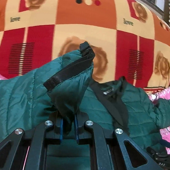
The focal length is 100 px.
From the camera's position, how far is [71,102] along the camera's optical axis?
0.089m

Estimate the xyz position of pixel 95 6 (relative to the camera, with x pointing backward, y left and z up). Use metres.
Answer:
(-0.312, -0.063, 0.328)

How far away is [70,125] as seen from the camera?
9.7 cm

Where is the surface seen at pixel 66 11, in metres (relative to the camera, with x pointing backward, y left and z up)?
(-0.307, 0.060, 0.295)

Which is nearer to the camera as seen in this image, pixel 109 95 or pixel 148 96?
pixel 109 95

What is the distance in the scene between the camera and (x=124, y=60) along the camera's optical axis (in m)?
0.401

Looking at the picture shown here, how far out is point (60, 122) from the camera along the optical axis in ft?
0.266

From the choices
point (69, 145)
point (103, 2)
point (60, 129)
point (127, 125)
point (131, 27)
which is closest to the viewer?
point (60, 129)

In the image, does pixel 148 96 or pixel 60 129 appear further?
pixel 148 96

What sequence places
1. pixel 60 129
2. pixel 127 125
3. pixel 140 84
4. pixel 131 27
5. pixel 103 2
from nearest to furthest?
pixel 60 129 < pixel 127 125 < pixel 103 2 < pixel 131 27 < pixel 140 84

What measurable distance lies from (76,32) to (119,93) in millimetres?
297

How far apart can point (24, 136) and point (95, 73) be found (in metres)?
0.354

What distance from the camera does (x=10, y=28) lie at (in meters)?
0.287

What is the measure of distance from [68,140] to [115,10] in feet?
1.685

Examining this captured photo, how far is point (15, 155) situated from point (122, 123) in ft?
0.977

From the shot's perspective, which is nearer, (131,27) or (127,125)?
(127,125)

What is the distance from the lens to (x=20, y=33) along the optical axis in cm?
30.9

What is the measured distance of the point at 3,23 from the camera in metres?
0.265

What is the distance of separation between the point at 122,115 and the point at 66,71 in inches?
11.37

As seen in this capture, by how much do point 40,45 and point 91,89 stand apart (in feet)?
0.861

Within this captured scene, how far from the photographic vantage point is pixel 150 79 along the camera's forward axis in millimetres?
458

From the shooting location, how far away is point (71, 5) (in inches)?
11.70

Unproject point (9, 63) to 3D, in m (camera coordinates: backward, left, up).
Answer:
(-0.315, 0.317, 0.091)
